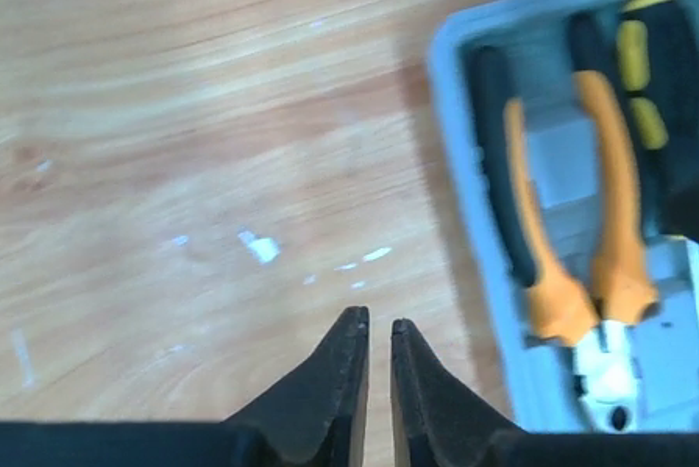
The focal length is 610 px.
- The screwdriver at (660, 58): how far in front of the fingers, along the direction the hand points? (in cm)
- approximately 9.6 cm
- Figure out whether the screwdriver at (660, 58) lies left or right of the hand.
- right
